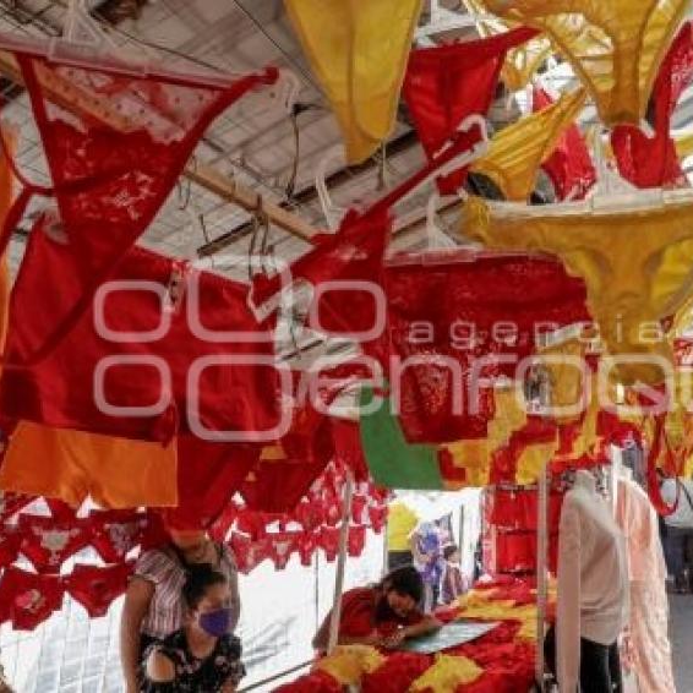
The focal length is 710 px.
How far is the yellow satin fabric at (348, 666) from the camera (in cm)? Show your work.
Endpoints: (315, 663), (382, 663)
True size ≈ 35.1 cm
Size in pixels = 382 - 315 = 67 px
Depth = focal length * true size / size in pixels = 710 * 35.1 / 67 = 372.0 cm
